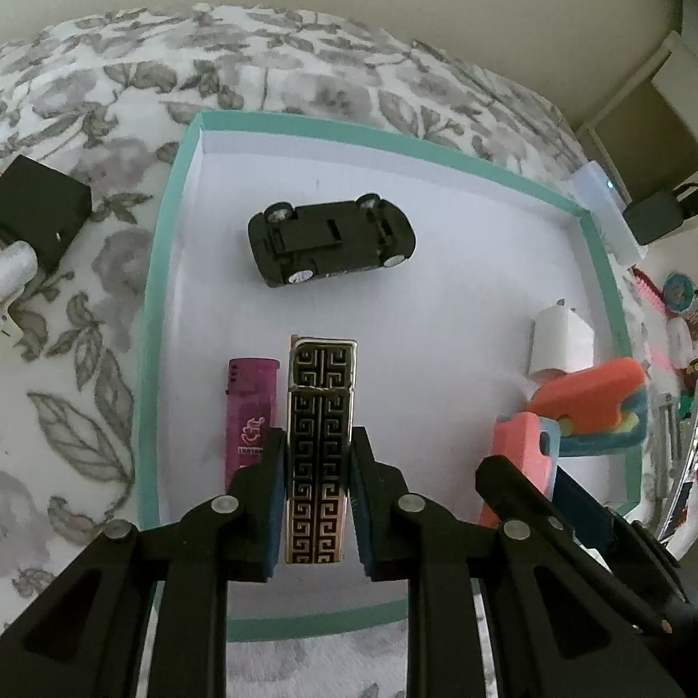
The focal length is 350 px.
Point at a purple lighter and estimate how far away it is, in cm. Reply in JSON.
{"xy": [252, 408], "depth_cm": 12.9}
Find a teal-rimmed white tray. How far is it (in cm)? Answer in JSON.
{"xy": [155, 277], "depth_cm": 11.9}
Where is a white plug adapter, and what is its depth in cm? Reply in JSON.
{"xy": [562, 339], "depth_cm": 15.6}
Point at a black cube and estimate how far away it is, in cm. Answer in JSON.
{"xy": [38, 208], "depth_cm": 11.2}
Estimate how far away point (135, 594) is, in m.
0.055
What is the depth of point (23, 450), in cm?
11.4
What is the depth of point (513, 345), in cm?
17.7
